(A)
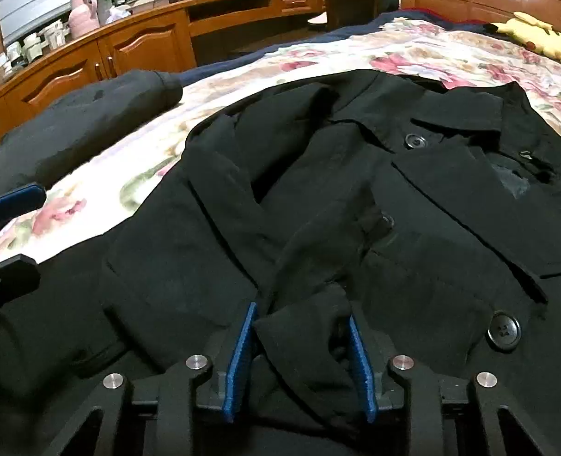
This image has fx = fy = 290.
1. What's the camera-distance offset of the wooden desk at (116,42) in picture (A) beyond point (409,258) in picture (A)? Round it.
64 centimetres.
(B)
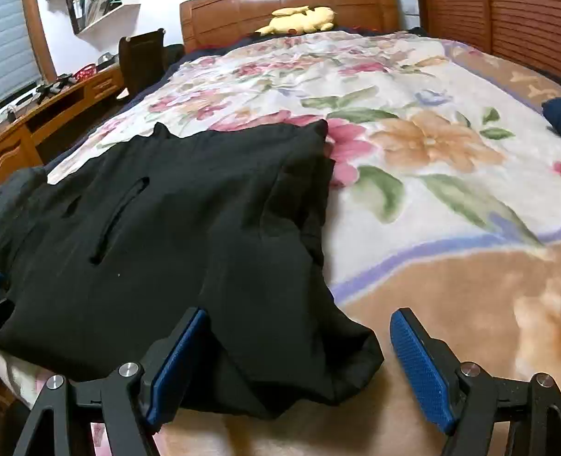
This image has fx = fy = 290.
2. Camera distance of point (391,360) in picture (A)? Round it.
8 centimetres.
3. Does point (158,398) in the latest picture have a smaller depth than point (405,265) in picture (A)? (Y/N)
Y.
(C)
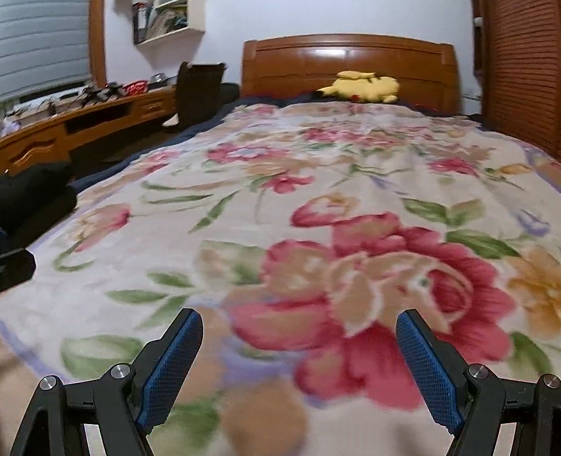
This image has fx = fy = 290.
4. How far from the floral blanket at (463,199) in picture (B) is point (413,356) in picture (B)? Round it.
19 centimetres.
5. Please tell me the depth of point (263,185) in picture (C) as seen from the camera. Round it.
51 centimetres.
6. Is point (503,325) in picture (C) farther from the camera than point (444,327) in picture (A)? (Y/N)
Y.
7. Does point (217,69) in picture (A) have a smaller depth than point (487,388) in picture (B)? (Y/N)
N.
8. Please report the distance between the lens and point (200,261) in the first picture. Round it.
16 centimetres.
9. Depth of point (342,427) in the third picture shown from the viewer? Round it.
14 centimetres.
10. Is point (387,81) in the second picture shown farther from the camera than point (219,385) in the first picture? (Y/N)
Y.
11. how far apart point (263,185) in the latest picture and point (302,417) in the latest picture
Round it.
40 centimetres.
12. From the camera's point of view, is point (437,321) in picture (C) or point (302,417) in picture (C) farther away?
Point (437,321) in picture (C).
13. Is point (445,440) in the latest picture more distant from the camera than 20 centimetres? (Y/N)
N.
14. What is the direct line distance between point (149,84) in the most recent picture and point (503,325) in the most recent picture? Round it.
246 centimetres.
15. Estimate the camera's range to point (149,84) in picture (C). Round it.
198 centimetres.
